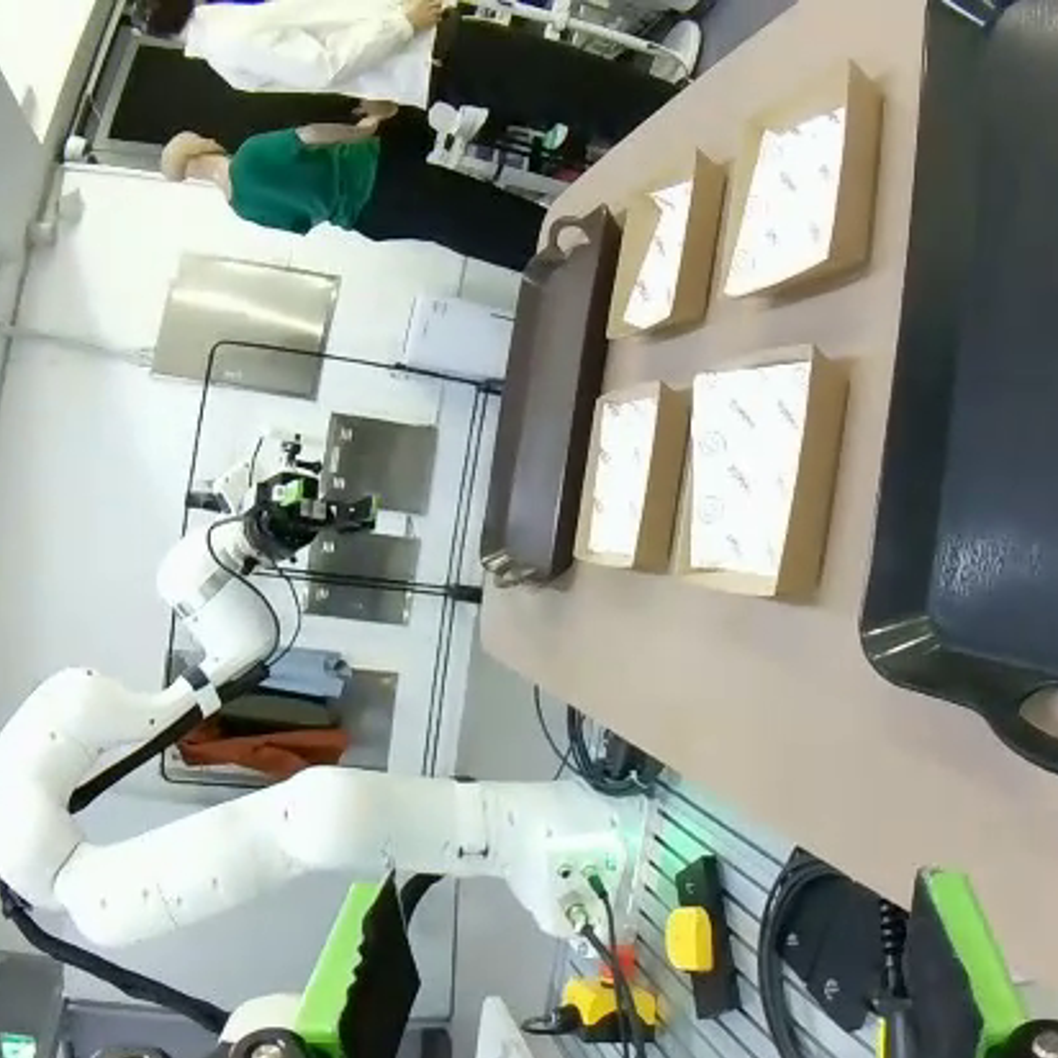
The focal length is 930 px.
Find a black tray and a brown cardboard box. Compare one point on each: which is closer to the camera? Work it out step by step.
Black tray: pixel (558, 347), depth ≈ 93.7 cm
Brown cardboard box: pixel (638, 442), depth ≈ 72.3 cm
Comparison: 72.3 < 93.7
Closer to the camera: brown cardboard box
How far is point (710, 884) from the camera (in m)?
0.859
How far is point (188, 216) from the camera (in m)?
3.398
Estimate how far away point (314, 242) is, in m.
3.624
